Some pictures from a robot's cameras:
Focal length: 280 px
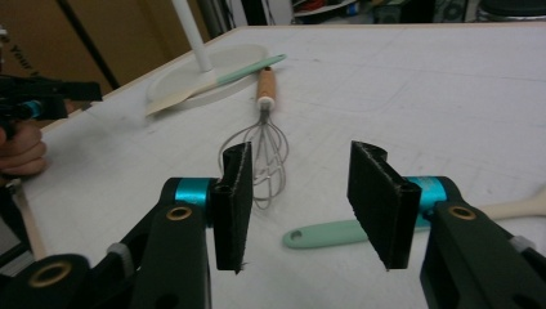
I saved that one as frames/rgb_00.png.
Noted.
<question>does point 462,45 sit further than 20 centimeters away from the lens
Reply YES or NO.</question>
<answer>YES</answer>
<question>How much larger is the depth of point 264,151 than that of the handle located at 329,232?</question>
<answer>Close to 9.3 centimeters.</answer>
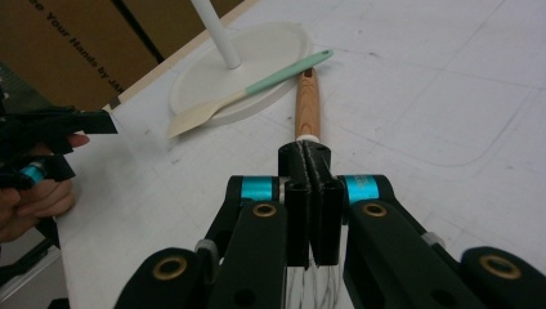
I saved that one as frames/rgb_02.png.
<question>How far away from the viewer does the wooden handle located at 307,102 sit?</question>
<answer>26.5 centimeters.</answer>
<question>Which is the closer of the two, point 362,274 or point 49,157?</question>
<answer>Should be point 362,274.</answer>
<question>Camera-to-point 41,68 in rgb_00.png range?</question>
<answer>Around 153.3 centimeters.</answer>
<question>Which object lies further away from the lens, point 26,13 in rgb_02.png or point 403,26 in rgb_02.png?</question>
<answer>My answer is point 26,13 in rgb_02.png.</answer>
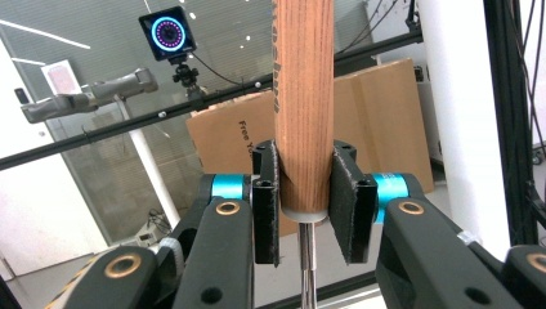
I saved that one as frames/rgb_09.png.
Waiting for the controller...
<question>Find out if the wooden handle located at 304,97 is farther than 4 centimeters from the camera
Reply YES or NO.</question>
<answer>YES</answer>
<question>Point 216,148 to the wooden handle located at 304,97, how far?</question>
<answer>Straight line: 168.2 centimeters.</answer>
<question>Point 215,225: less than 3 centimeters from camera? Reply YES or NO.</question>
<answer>NO</answer>
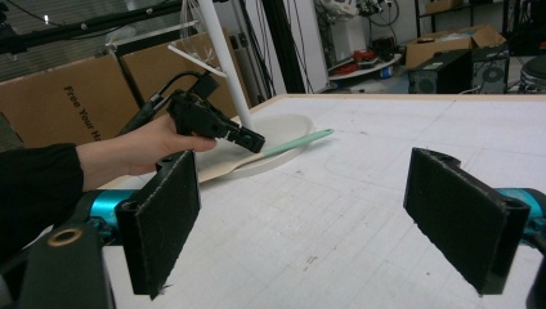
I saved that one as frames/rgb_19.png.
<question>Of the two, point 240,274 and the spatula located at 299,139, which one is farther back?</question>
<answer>The spatula located at 299,139.</answer>
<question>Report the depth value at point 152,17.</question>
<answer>I'd say 114.6 centimeters.</answer>
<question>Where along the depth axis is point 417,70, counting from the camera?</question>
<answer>Roughly 155.4 centimeters.</answer>
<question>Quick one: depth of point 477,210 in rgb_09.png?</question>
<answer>10.6 centimeters.</answer>
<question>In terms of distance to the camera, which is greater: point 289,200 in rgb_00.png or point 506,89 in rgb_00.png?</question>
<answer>Point 506,89 in rgb_00.png, it's more distant.</answer>
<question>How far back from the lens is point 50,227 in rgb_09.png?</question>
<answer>250.2 centimeters from the camera.</answer>
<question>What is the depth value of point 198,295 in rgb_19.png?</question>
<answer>Around 22.8 centimeters.</answer>
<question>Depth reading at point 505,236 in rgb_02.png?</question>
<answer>Close to 15.7 centimeters.</answer>
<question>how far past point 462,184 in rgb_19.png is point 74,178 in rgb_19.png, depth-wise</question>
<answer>25.5 centimeters more distance.</answer>
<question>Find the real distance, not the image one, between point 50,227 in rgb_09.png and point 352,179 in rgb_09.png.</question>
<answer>They're about 322.6 centimeters apart.</answer>
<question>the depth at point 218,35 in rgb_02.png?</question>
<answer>I'd estimate 34.4 centimeters.</answer>
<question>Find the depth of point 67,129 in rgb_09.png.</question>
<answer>Depth: 230.1 centimeters.</answer>
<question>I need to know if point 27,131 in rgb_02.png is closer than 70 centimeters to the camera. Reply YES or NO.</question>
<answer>YES</answer>
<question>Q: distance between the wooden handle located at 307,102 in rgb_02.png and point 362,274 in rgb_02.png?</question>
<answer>roughly 21.2 centimeters</answer>
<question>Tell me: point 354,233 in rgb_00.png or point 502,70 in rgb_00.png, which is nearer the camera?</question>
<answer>Point 354,233 in rgb_00.png, I think.</answer>
